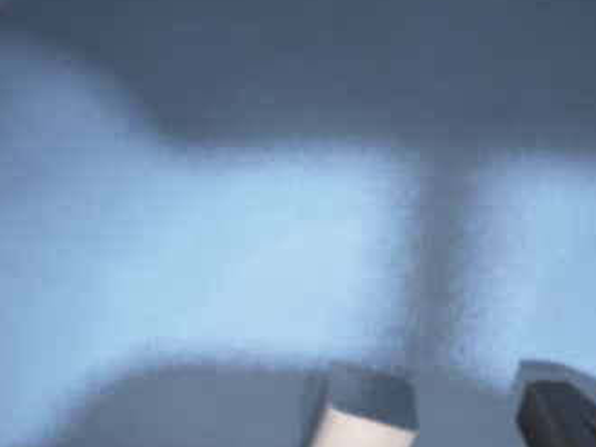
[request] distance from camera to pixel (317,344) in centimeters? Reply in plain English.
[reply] Depth: 11.8 centimetres.
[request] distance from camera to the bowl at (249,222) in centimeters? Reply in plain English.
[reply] Depth: 10.9 centimetres.
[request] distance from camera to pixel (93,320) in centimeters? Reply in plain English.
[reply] Depth: 11.2 centimetres.
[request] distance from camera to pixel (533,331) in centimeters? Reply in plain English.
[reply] Depth: 11.4 centimetres.
